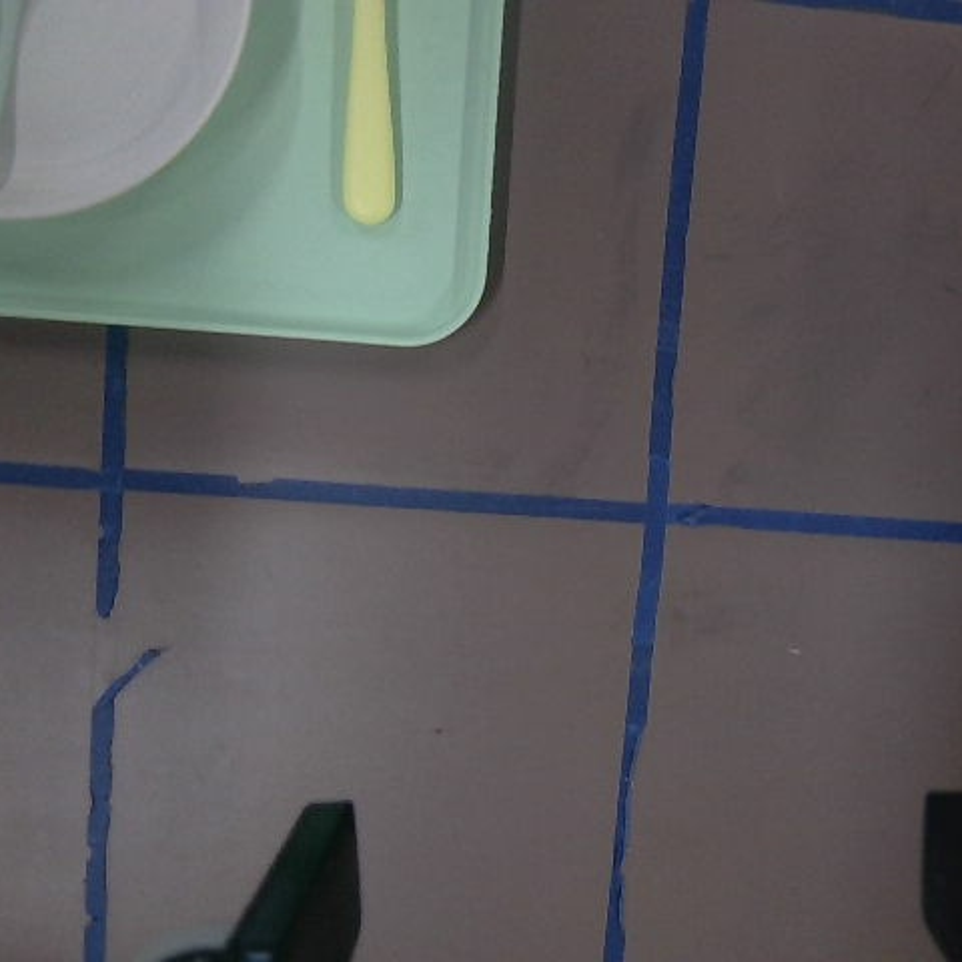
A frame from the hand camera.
Work out how much the end effector should move sideways and vertically to point at the plate located at (123, 81).
Answer: Slide 20.1 cm to the left and 20.3 cm up.
What forward advance puts the fingertips level with the plate located at (123, 81)?
Answer: About 25.2 cm.
